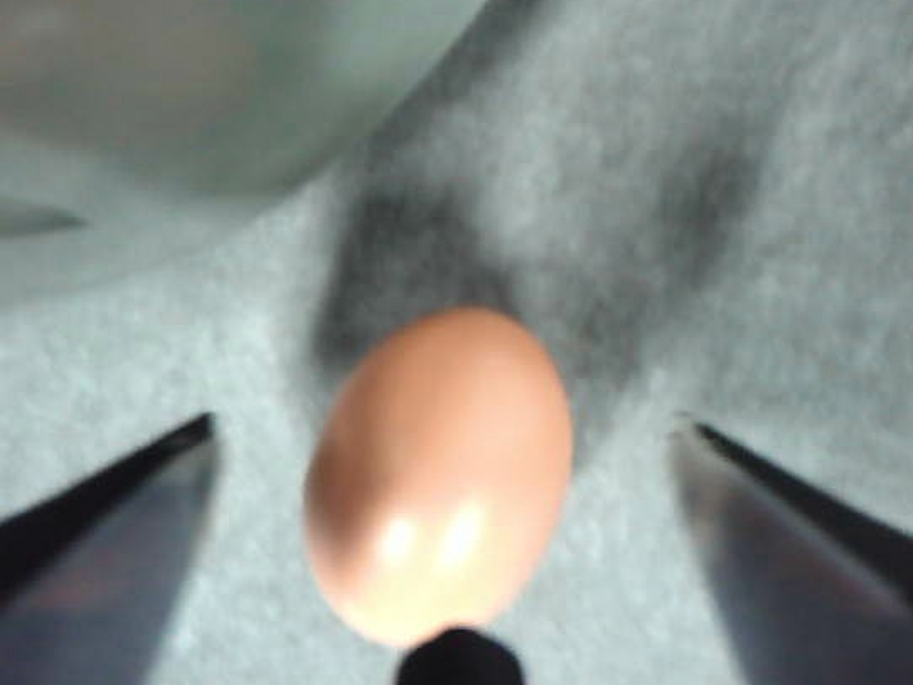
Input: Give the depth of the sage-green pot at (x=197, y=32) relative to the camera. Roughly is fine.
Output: The sage-green pot at (x=197, y=32) sits about 5 cm away.
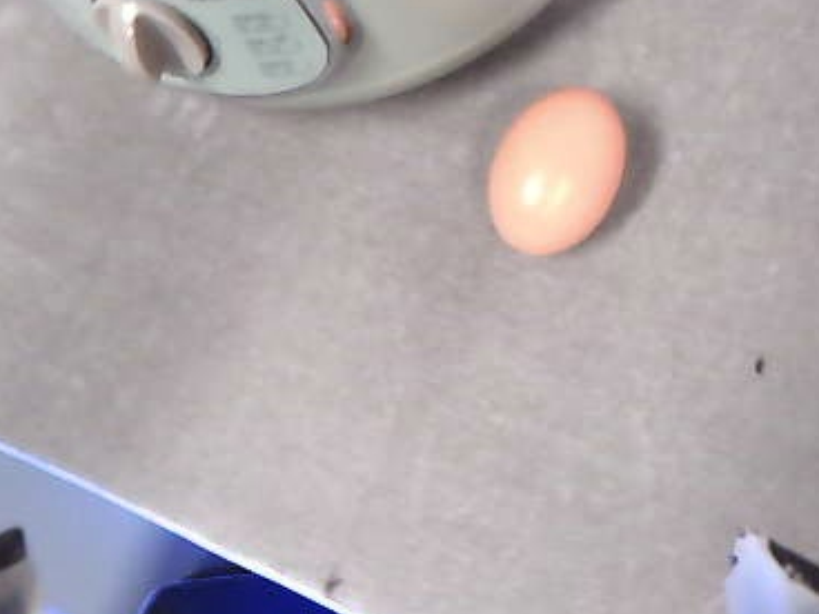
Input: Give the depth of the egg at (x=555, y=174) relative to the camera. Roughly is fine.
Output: The egg at (x=555, y=174) sits about 33 cm away.
